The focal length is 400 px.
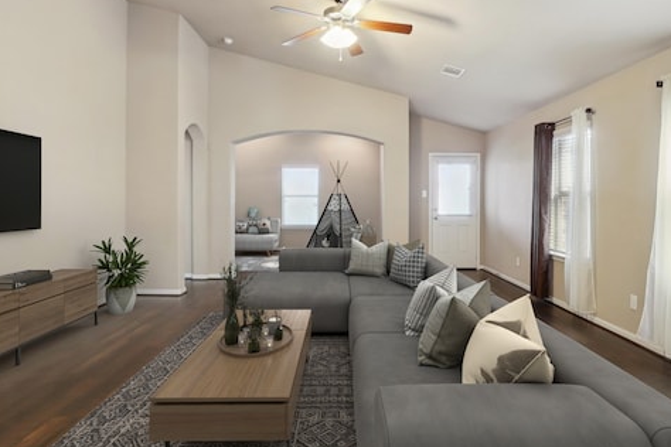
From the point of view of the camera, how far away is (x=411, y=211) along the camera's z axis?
7.35 meters

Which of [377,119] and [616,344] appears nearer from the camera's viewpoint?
[616,344]

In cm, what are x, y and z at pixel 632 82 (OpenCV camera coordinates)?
(265, -126, 349)

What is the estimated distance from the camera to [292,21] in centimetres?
455

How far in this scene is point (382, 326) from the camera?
2.60 meters

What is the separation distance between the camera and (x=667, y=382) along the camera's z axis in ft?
9.19

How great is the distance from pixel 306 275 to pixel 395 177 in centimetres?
285

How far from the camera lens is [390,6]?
357 cm

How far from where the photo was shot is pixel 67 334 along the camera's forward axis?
12.6 feet

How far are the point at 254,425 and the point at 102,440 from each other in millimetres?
940

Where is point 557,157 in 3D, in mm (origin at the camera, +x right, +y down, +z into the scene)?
(2708, -813, 4837)

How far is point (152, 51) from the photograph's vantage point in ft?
16.7

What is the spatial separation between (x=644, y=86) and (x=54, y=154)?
18.0ft

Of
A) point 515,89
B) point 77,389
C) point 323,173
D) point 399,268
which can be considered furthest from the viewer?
point 323,173

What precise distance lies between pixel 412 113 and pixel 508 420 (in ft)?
22.0

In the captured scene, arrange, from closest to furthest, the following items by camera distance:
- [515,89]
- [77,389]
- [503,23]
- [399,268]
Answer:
[77,389] → [503,23] → [399,268] → [515,89]

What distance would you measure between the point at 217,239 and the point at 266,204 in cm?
324

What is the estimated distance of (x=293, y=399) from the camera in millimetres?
1953

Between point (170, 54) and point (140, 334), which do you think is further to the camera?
point (170, 54)

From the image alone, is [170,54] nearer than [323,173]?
Yes

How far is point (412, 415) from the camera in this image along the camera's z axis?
1.19 metres

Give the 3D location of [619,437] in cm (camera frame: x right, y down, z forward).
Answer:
(80, 60, 116)

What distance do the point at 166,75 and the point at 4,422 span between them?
13.5 ft
